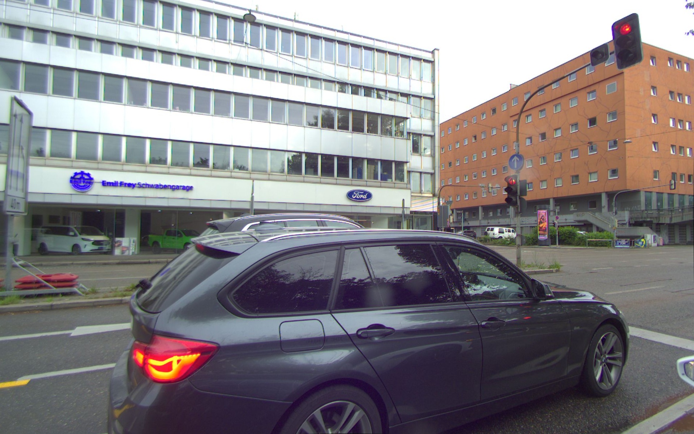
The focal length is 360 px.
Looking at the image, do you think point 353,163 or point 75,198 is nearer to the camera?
point 75,198

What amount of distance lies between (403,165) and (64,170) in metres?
22.6

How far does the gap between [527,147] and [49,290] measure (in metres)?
69.4

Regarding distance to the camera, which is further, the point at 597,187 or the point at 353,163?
the point at 597,187

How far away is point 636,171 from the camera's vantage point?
165ft

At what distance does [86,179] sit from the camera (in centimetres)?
2074

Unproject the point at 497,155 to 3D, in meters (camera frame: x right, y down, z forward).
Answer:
(29.14, -12.08, 69.98)

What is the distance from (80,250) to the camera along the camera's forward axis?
2289cm

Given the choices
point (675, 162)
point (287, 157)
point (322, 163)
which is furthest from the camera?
point (675, 162)

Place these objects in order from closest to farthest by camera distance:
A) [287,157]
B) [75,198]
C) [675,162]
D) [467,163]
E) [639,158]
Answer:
[75,198] < [287,157] < [639,158] < [675,162] < [467,163]

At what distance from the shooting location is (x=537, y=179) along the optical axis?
6167 cm

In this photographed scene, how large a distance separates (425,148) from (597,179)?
109ft

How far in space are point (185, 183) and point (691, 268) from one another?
25534 mm

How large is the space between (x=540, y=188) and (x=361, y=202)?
153 ft

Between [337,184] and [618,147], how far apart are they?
148 ft

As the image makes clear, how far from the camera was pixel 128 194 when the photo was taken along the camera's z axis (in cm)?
2159

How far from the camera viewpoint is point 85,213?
33212 mm

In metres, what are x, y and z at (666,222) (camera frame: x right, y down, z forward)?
(47.11, 0.37, 52.88)

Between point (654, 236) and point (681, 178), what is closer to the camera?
point (654, 236)

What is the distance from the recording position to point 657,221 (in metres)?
51.8

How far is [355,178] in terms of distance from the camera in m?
27.3

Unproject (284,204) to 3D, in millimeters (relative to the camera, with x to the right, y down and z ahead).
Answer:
(-4626, -1016, 25141)

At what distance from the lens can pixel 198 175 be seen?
23055mm
